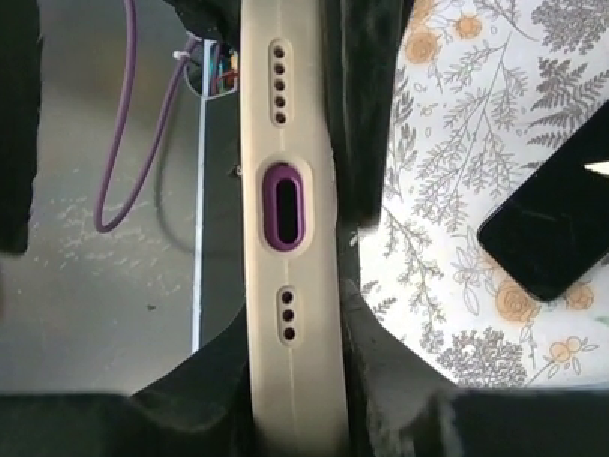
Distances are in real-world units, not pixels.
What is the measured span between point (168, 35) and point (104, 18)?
114 millimetres

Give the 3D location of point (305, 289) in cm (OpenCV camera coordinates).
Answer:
(0.0, 0.8, 7.6)

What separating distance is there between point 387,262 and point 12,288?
0.45m

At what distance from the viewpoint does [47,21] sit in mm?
733

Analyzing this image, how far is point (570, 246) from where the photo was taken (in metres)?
0.38

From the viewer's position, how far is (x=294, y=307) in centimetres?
7.6

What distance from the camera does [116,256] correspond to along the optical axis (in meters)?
0.59

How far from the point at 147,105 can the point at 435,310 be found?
0.37 m

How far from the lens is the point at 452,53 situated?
0.46 metres

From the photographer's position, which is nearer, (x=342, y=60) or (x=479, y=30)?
(x=342, y=60)

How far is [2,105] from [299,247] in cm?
5.7

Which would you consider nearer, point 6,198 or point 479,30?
point 6,198

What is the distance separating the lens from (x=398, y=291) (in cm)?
44.2

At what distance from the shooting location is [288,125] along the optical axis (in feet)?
0.26

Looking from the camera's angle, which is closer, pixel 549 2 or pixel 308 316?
pixel 308 316

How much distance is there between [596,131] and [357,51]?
36.9 cm

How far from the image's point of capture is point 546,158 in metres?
0.41

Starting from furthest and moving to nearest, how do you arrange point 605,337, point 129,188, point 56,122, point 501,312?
point 56,122 > point 129,188 > point 501,312 > point 605,337

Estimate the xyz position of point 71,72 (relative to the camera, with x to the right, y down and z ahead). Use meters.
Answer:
(-0.274, -0.183, 0.687)

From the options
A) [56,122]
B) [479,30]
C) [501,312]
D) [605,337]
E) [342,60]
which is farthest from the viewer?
[56,122]

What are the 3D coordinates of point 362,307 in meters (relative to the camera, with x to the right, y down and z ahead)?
(0.012, 0.016, 0.119)

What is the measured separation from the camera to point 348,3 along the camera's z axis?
6.9cm
